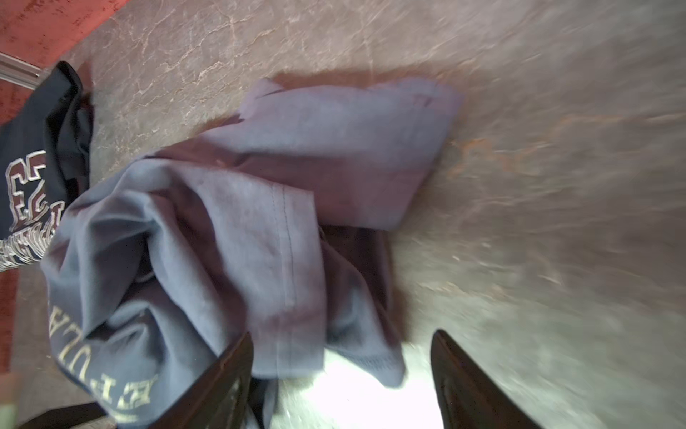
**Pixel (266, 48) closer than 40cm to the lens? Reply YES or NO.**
YES

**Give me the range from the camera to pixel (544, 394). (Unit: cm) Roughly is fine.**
About 13cm from the camera.

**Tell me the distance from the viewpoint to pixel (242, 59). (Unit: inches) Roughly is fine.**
10in.

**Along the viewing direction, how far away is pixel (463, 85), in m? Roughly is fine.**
Pixel (463, 85) sits about 0.16m away.

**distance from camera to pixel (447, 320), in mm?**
150mm or so.

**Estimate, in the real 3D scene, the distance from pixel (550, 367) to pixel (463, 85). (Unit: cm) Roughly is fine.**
Close to 16cm.

